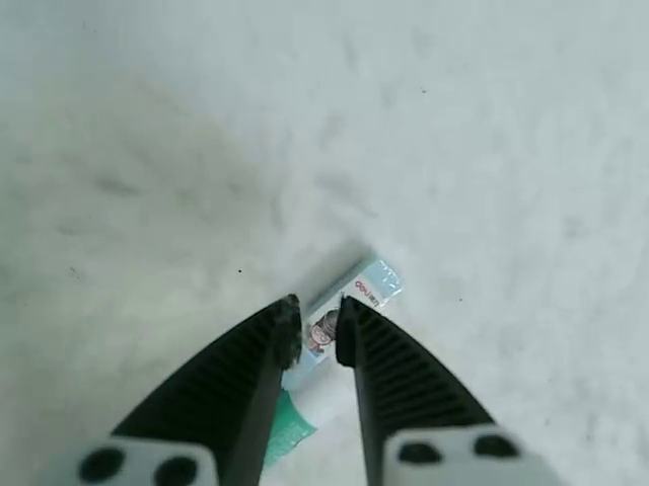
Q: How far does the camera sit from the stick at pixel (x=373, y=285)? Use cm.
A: 18.5 centimetres
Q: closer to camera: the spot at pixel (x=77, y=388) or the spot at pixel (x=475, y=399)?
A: the spot at pixel (x=475, y=399)
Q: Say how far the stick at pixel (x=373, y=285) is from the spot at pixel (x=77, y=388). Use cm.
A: 13.7 centimetres
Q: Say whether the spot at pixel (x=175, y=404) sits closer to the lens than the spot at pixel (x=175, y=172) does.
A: yep
